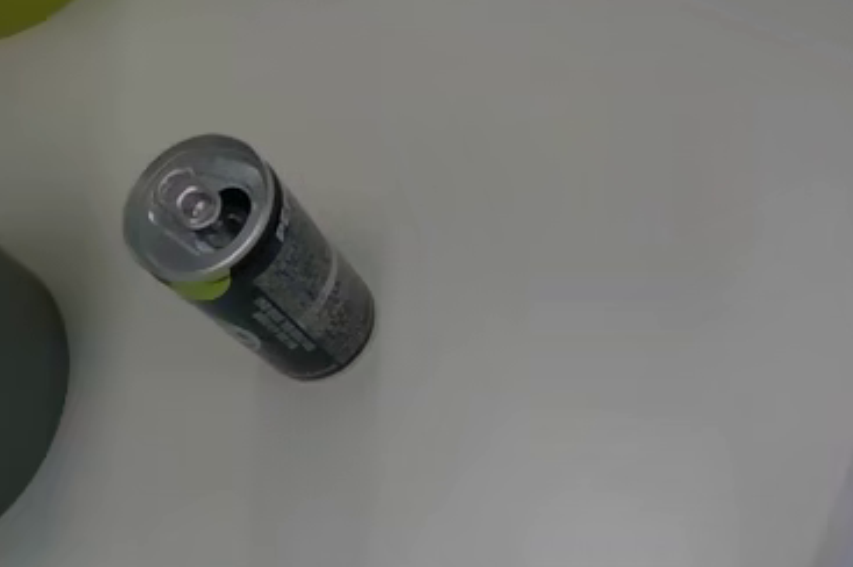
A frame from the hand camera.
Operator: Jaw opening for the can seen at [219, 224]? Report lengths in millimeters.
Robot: 47 mm
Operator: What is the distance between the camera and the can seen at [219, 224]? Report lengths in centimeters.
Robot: 29 cm
